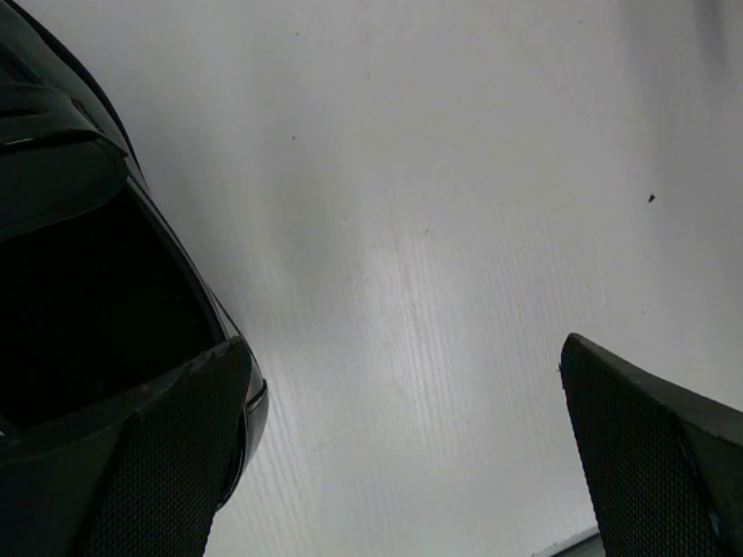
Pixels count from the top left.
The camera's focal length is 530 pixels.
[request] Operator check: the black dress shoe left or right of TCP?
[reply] left
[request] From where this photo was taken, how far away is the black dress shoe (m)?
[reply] 0.220 meters
